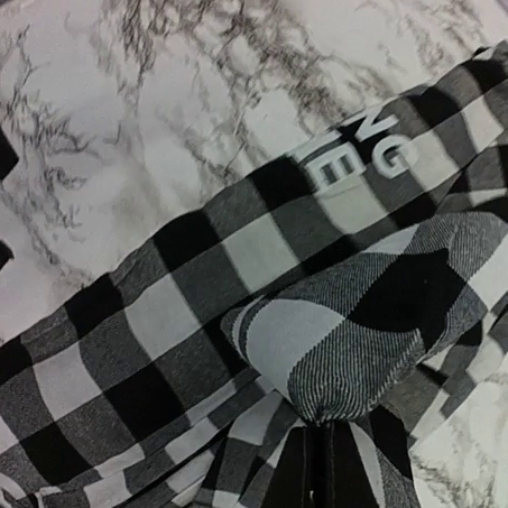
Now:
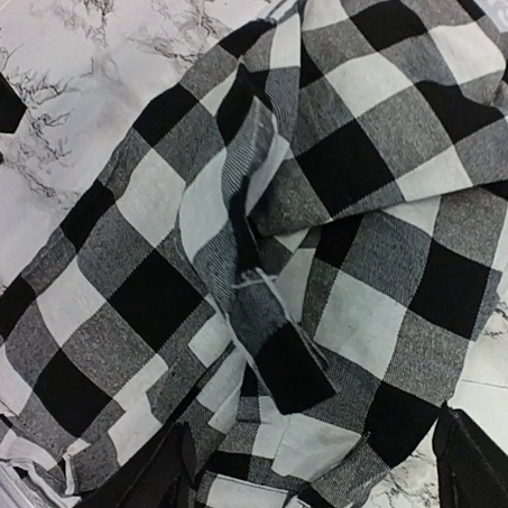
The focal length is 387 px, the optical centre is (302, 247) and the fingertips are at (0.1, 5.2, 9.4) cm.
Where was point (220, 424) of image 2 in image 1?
[180, 501]
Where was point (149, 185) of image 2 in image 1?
[160, 307]
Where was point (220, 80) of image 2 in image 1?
[245, 222]
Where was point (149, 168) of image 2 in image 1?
[163, 292]
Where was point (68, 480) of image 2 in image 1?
out of view
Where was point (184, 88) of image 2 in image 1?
[210, 221]
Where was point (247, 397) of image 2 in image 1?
[206, 489]
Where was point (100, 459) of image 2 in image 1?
[71, 504]
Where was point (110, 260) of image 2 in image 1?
[112, 362]
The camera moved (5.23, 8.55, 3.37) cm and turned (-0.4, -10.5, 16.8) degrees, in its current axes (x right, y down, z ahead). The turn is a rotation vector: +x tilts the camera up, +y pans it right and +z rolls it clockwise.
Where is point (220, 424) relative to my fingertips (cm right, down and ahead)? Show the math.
In image 1: (180, 501)
Lens distortion: significant, but it mostly cancels in the depth
Corrected for the turn = (180, 501) rotated by (0.4, 10.5, -16.8) degrees = (329, 505)
Parallax in x = 329 - 220 = 109 px
Pixels from centre = 329 - 302 = 27 px
Depth = (focal length × move right - pixels from centre × move ahead) / parallax = (387 × 5.23 - 27 × 3.37) / 109 = (2024.01 - 90.99) / 109 = 1933.02 / 109 = 17.7 cm
Right of the camera ≈ -4.1 cm
Down from the camera ≈ 8.9 cm
From the fingertips = (right, down, depth) - fingertips = (-4.1, 8.9, 17.7) - (0.1, 5.2, 9.4) = (-4.2, 3.7, 8.3) cm
Between the fingers? no
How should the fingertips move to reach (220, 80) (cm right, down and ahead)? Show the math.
In image 1: (245, 222)
Lens distortion: too large to triangulate
Depth by eye ≈ 20.8 cm
Right of the camera ≈ -4.8 cm
Down from the camera ≈ -9.7 cm
From the fingertips = (right, down, depth) - fingertips = (-4.8, -9.7, 20.8) - (0.1, 5.2, 9.4) = (-4.9, -14.9, 11.4) cm
Between the fingers? no
